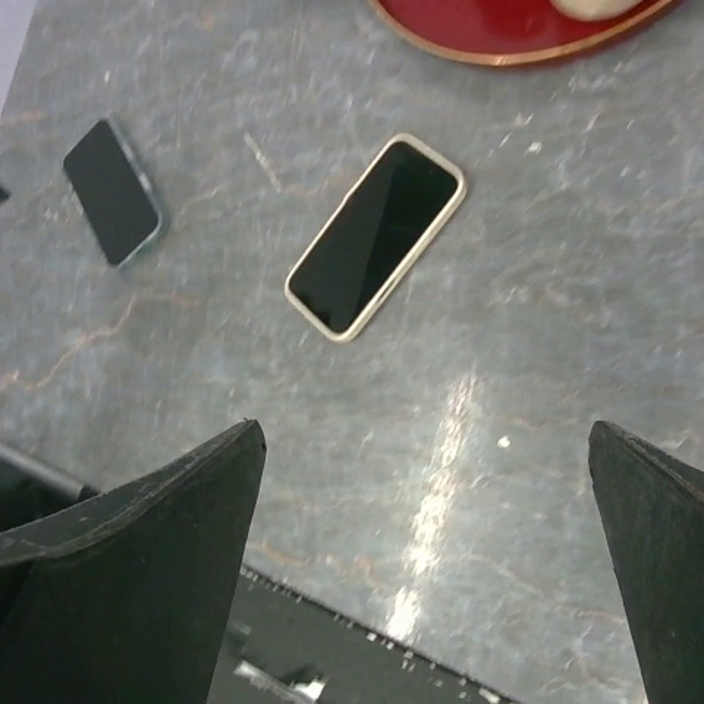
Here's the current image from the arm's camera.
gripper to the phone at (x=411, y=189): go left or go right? left
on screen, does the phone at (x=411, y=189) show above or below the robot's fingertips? above
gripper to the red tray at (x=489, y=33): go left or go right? right
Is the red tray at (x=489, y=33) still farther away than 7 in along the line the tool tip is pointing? yes
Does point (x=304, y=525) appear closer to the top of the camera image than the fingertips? no
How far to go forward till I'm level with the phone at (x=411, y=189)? roughly 0.277 m
